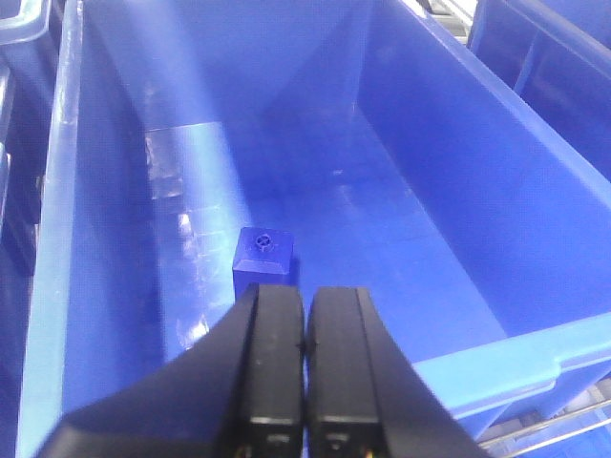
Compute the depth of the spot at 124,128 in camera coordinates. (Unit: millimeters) 516 mm
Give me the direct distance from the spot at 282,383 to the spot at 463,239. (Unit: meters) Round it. 0.40 m
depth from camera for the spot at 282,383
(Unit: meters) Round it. 0.08 m
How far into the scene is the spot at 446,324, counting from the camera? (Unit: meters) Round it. 0.41 m
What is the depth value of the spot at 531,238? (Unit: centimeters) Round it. 36 cm
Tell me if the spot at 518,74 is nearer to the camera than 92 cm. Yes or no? yes
